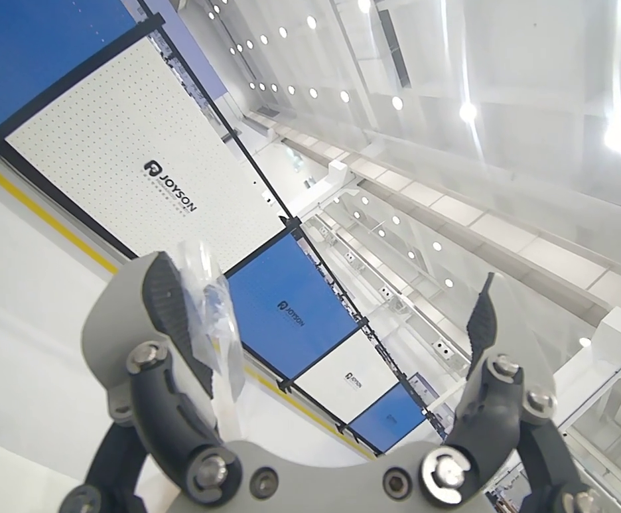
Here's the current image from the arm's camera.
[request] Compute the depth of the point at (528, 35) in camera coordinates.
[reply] 6.381 m
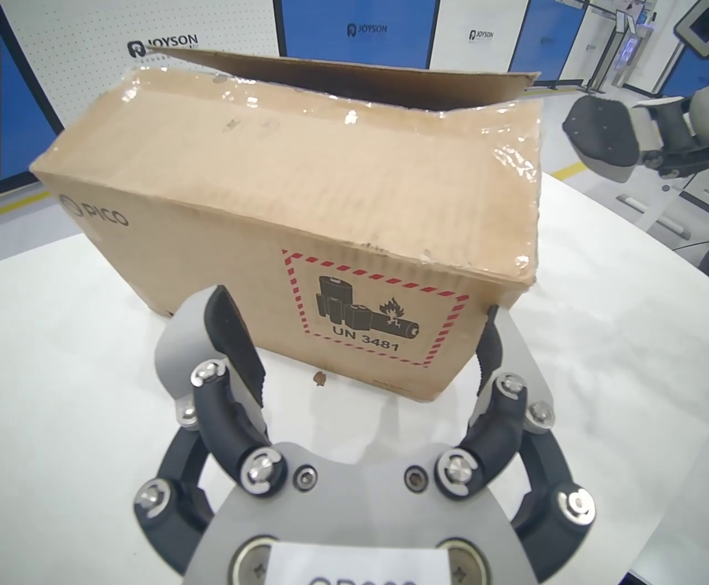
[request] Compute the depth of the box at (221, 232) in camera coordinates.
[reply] 0.142 m
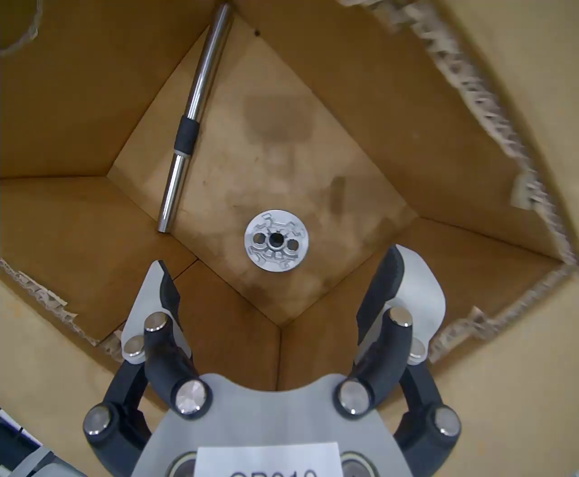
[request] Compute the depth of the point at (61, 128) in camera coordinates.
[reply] 0.167 m
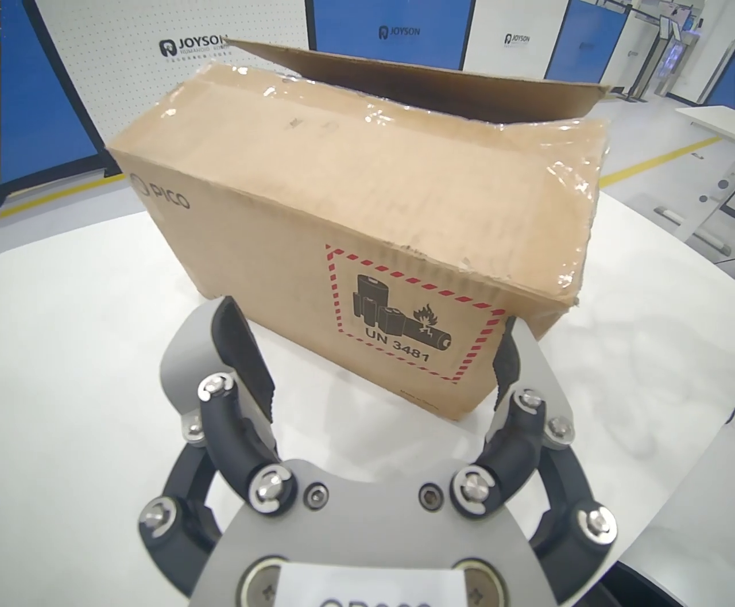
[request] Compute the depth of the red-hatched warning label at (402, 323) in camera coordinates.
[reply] 0.169 m
